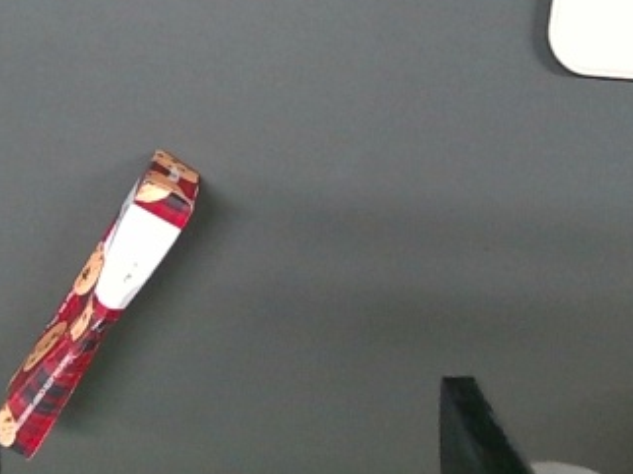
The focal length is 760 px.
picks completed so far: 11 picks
I need to center on the box seen at (105, 299). Shift left or right? Format: JSON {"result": "left"}
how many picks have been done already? 11 picks
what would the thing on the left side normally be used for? it looks like a package for holding cookies or a similar snack.
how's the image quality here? a bit soft and low-res, with dim lighting
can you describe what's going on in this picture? a narrow red plaid box with cookie pictures and a blank white patch lies at an angle on a plain grey surface, running off the left edge. part of a white object with a rounded corner shows at the top right. at the bottom right there's a dark piece that's probably part of the gripper, with a bit of something pale next to it.
